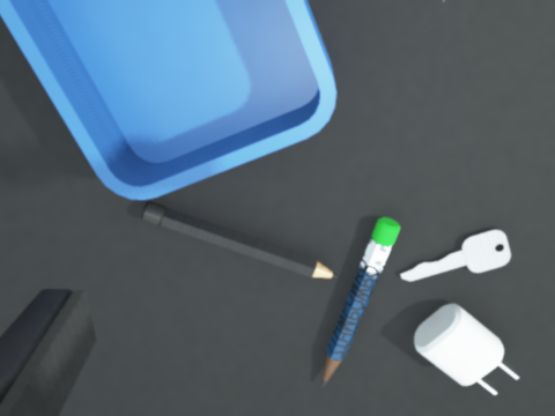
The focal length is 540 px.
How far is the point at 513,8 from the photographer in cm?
19.2

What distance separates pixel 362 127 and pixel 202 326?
0.12 metres

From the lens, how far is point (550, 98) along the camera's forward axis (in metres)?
0.20

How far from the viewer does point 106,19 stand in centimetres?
20.0

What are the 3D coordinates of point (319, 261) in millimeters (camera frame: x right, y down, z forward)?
(19, 24, 241)

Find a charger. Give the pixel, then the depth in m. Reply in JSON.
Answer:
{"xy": [460, 347], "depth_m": 0.233}

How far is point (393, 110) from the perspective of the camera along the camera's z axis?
211 mm

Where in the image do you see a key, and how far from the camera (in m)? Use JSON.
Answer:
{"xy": [470, 254], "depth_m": 0.232}

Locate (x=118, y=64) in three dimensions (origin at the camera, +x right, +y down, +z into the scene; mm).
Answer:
(-60, -55, 207)

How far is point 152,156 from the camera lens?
22.2cm

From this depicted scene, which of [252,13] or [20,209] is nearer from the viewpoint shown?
[252,13]

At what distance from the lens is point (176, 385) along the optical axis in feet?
0.91

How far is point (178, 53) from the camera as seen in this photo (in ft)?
0.67

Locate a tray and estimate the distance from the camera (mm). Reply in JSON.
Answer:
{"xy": [176, 82], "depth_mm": 208}

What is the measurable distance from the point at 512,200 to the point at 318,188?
0.08 m

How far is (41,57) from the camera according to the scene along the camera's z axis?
0.18 meters

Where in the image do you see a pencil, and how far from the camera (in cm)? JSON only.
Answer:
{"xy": [360, 294], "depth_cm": 23.6}

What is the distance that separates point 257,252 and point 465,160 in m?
0.09
